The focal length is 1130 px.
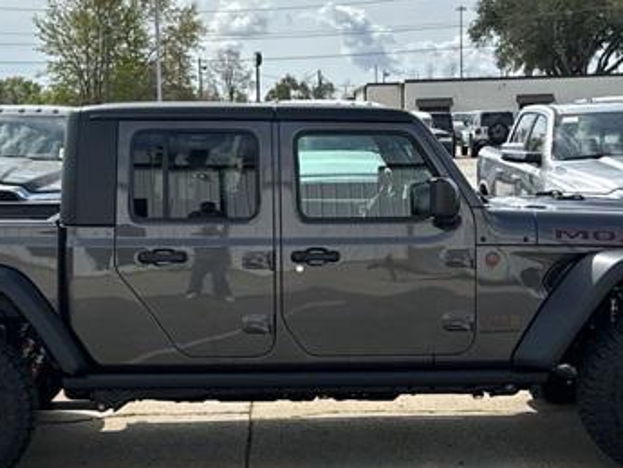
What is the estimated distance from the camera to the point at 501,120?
43.1 metres

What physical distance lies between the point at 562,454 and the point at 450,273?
4.37ft

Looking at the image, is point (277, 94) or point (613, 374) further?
point (277, 94)

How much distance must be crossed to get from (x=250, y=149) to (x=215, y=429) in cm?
193

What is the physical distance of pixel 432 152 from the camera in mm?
5609

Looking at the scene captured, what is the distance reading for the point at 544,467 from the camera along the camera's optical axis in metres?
5.87

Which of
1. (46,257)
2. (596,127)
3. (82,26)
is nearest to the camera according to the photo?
(46,257)

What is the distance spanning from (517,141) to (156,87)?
36444 millimetres

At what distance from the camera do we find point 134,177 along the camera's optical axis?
5432 mm

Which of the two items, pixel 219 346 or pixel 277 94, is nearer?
pixel 219 346

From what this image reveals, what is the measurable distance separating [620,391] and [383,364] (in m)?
1.14

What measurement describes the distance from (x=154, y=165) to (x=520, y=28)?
237 feet

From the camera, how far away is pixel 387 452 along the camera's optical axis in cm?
612

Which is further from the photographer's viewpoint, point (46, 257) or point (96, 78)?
point (96, 78)

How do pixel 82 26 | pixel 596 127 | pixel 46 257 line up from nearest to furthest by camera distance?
pixel 46 257 → pixel 596 127 → pixel 82 26

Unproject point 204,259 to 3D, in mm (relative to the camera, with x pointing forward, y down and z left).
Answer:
(5361, 121, 510)

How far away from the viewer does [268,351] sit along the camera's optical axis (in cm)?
545

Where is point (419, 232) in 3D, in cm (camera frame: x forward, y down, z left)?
(550, -1, -52)

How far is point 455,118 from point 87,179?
47536 mm

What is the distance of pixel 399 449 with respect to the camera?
6.19 meters

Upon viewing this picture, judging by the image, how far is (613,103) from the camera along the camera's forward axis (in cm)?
1127

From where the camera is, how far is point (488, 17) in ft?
258

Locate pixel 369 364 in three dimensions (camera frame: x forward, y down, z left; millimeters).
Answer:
(5544, 639, -283)
